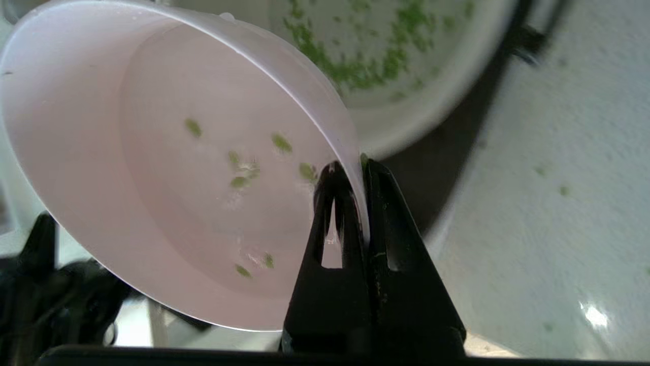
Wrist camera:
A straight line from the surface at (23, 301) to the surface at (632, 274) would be 75.1 centimetres long.
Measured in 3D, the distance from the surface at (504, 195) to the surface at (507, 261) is 7.6 centimetres.
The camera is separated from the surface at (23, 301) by 46.3 centimetres.
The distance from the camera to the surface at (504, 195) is 34.4 centimetres.
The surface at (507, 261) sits 36.1 centimetres from the camera.
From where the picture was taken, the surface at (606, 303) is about 33.5 centimetres away.
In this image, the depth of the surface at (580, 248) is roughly 33.1 centimetres.
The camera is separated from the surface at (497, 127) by 32.9 centimetres.
